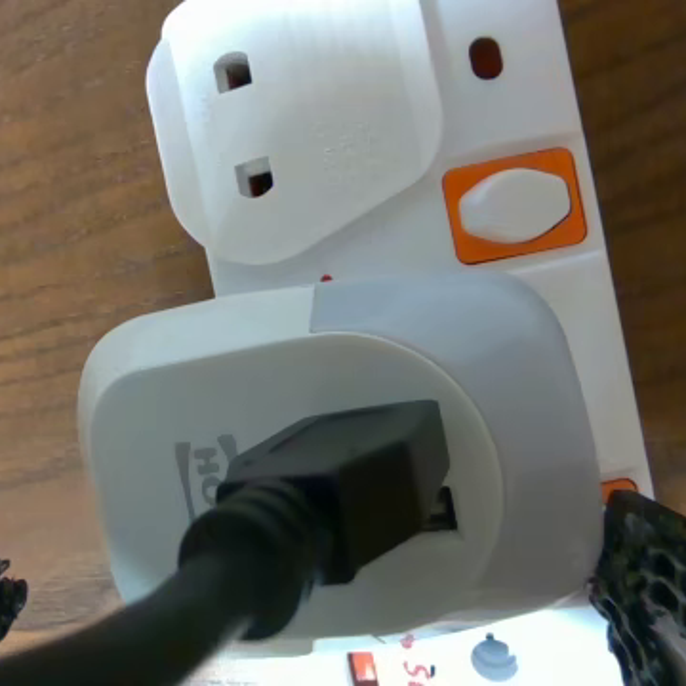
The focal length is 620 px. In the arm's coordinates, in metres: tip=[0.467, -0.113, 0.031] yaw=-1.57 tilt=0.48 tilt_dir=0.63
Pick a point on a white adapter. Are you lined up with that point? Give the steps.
White adapter: pixel (216, 370)
Going straight down, the gripper lands at: (328, 491)
Offset right in the image ≈ -0.001 m
Offset up in the image ≈ 0.032 m
Image right, in the arm's axes = (cos(yaw), sin(yaw)) = (cos(-1.57), sin(-1.57)) = (0.001, -1.000)
Image up, in the arm's axes = (-sin(yaw), cos(yaw)) = (1.000, 0.001)
Move = offset right × image right + offset up × image up = -0.001 × (0.001, -1.000) + 0.032 × (1.000, 0.001) = (0.032, 0.001) m
New position = tip + move = (0.467, -0.113) + (0.032, 0.001) = (0.499, -0.112) m
Distance to move = √(0.032² + 0.001²) = 0.032 m
Lined up (within 0.02 m)? 0.032 ≥ 0.02, so no
